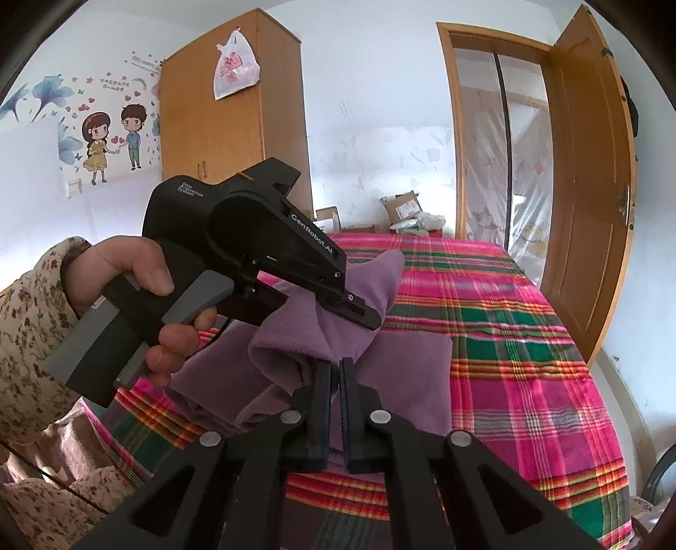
What distance separates the spot at pixel column 386, row 108 from the spot at pixel column 493, row 236 in m?
=> 1.20 m
what depth is the spot at pixel column 386, row 108 at
[m]
=> 1.28 m
Check if the spot at pixel column 481, row 304 is closer to camera than the spot at pixel column 493, row 236.
=> yes
i need the depth for the spot at pixel column 382, row 114
[m]
=> 1.30 m
Estimate the depth separation of the spot at pixel column 422, row 136 relative to the spot at pixel column 221, row 351. [m]
=> 1.07 m
If you measured straight from the spot at pixel column 382, row 114 to the spot at pixel column 150, row 181 with a ruler, what would you get in m?
=> 1.54 m
Give me the range from the camera to the spot at pixel column 150, row 181. [m]
=> 1.23 m
